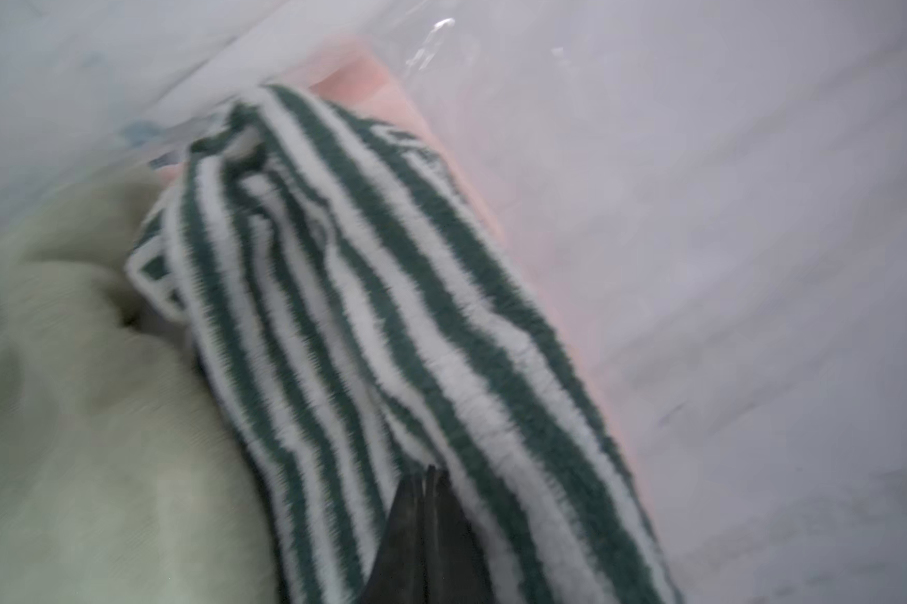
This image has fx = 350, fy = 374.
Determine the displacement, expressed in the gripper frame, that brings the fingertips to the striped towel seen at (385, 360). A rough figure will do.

left 13 millimeters, up 25 millimeters, forward 23 millimeters

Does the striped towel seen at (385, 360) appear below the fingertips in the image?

no

